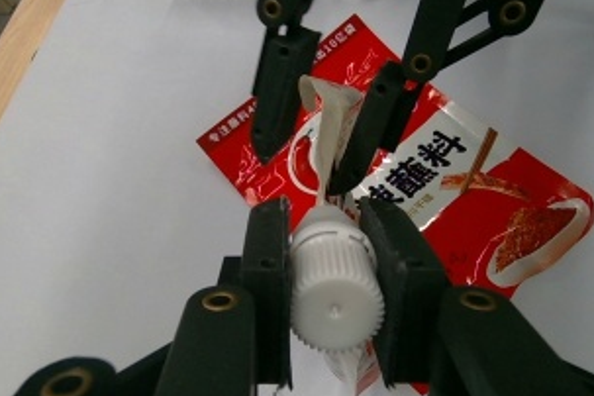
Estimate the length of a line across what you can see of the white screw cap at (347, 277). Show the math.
Physical size ≈ 1.6 cm
Edges: (295, 279), (376, 277)
Apparent size = √((376 - 295)² + (279 - 277)²) = 81 px
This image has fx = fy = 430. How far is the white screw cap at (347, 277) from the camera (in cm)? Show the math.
Distance from the camera = focal length · physical size / apparent size = 430 · 1.6 / 81 = 8.5 cm
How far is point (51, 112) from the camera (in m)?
0.382
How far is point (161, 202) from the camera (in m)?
0.323
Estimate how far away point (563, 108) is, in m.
0.283
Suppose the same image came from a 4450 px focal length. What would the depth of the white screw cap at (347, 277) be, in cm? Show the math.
Distance from the camera = focal length · physical size / apparent size = 4450 · 1.6 / 81 = 87.9 cm
